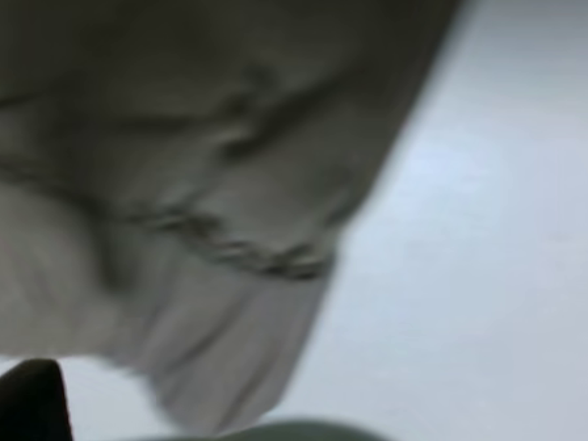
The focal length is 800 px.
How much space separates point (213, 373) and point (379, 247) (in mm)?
53

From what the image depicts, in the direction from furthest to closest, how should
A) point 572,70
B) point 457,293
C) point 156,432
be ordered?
point 156,432, point 457,293, point 572,70

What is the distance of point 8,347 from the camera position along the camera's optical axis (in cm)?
19.2

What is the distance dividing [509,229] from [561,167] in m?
0.02

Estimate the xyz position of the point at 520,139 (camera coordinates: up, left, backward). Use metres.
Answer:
(0.015, -0.042, -0.146)

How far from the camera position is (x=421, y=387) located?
0.591 feet

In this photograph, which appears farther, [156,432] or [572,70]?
[156,432]

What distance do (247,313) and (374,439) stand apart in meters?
0.05

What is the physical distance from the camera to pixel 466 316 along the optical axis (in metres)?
0.17

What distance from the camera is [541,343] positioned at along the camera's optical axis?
0.17 m

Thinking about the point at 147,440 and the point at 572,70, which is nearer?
the point at 572,70

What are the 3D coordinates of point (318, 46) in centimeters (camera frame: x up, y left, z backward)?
(3.1, -0.4, -14.1)

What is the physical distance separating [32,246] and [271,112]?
62 mm

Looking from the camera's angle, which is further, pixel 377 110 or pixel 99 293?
pixel 99 293

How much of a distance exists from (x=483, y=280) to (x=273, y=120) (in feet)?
0.18

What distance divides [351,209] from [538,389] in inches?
2.37

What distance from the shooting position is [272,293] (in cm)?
17.2

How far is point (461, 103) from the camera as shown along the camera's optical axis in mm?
144

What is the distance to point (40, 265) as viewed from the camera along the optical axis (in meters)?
0.18

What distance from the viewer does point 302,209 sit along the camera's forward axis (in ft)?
0.52

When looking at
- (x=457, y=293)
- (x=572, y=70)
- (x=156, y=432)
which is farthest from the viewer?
(x=156, y=432)

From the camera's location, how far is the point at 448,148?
0.15 meters

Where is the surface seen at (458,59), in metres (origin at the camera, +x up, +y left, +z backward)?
(0.028, -0.029, -0.140)
